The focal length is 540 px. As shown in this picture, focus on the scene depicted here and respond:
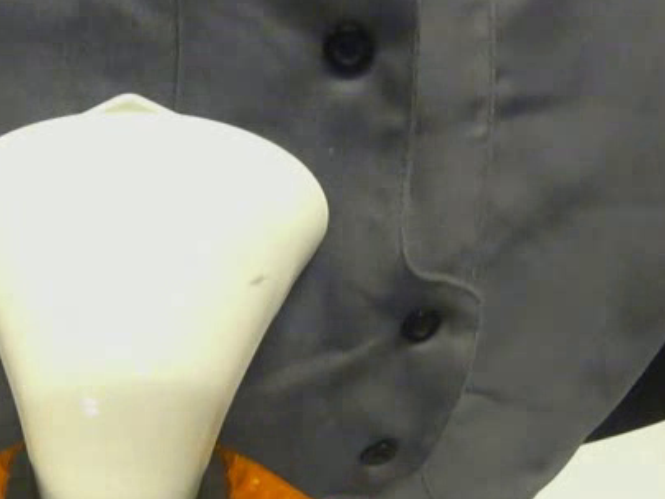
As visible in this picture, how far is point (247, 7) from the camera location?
0.136m

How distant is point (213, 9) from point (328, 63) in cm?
3.8

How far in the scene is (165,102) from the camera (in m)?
0.140

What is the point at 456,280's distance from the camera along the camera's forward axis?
20.0cm

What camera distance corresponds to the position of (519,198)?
0.200 meters

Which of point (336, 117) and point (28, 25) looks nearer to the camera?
point (28, 25)

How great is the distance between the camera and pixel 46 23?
0.118 metres

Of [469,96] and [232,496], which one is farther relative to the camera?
[469,96]

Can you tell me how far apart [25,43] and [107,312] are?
87mm

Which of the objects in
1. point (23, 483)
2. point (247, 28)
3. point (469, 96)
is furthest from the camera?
point (469, 96)

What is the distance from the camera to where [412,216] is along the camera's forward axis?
18.2cm

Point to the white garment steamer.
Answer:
(130, 280)

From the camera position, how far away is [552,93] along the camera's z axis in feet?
0.602

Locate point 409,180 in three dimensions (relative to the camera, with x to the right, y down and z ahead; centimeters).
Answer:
(2.6, -2.5, 17.6)

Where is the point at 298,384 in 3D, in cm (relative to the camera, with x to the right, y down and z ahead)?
(-1.0, 5.5, 19.1)

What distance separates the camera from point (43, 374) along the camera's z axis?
10.9cm

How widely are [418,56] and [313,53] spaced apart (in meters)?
0.036

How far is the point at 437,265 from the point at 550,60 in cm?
9.6
